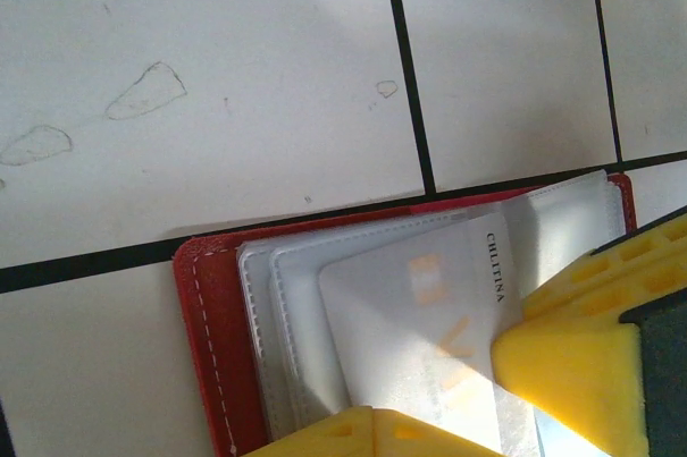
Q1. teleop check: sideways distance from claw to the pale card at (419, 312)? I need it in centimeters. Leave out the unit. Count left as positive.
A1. -1.2

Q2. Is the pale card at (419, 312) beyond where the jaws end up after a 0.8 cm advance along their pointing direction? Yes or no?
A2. yes

